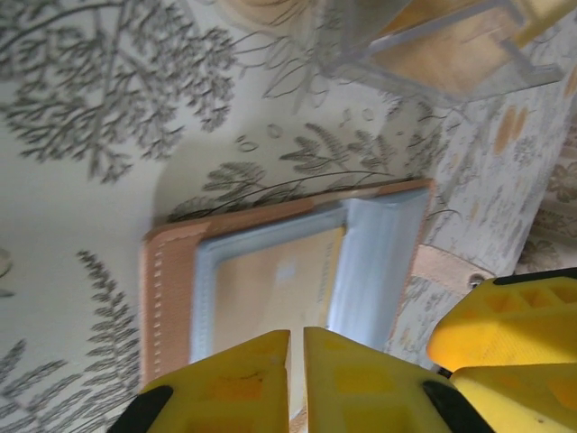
the spot at pixel (163, 356) or the spot at pixel (65, 87) in front: The spot at pixel (65, 87).
3D distance between the spot at pixel (86, 419) and the spot at pixel (287, 15): 12 centimeters.
depth at the spot at pixel (287, 15): 9 centimeters.
the spot at pixel (114, 152) range from camera: 7 centimeters.
camera distance difference the spot at pixel (86, 419) vs the spot at pixel (327, 380): 2 centimeters.
the spot at pixel (191, 48) depth (from camera): 8 centimeters.
